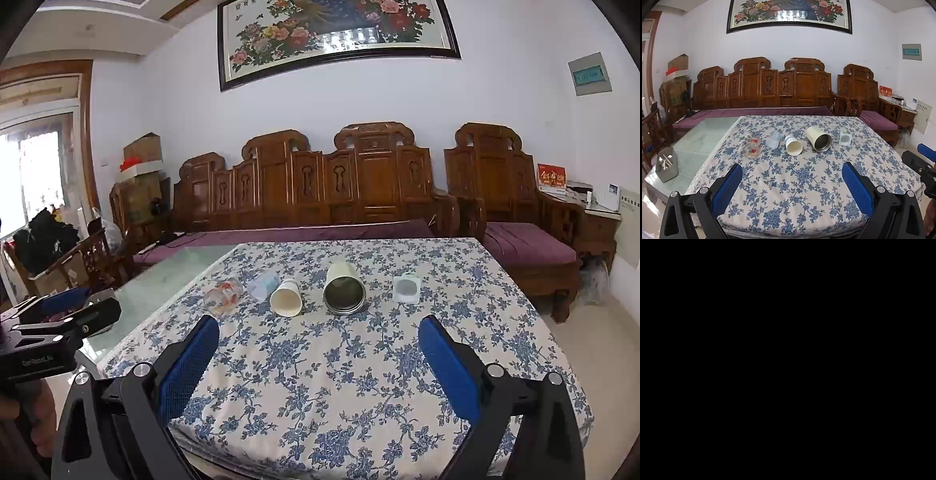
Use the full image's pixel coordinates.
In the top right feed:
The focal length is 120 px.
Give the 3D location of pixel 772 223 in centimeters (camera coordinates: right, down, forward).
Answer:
(-4.6, 26.9, 23.6)

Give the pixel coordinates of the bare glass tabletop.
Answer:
(698, 141)

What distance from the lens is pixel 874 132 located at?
27.99 inches

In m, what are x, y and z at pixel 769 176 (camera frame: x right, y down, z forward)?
(-0.071, 0.202, 0.402)

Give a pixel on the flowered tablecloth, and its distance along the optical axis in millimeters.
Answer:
(792,183), 374 millimeters

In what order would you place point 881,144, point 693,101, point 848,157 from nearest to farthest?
point 848,157, point 881,144, point 693,101

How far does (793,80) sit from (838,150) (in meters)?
1.20

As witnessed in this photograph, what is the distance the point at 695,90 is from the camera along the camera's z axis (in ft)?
5.11

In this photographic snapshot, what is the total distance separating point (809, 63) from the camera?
1487 millimetres

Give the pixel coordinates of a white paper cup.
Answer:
[793, 145]

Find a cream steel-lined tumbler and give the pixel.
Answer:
[819,138]

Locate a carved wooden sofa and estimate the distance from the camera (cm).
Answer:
(760, 86), 155.6 cm

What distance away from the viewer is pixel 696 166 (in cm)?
41.0

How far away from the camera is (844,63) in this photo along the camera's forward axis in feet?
4.90

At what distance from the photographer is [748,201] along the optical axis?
0.968ft

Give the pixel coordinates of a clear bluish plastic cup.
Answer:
(773,140)

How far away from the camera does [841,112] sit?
1176 mm

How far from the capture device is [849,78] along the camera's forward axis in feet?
4.99

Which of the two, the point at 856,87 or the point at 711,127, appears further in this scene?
the point at 856,87

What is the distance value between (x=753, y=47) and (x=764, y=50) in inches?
6.82

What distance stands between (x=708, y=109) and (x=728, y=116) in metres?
0.63

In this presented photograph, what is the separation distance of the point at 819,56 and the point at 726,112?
1420 mm

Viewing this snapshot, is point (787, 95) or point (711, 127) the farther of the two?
point (787, 95)
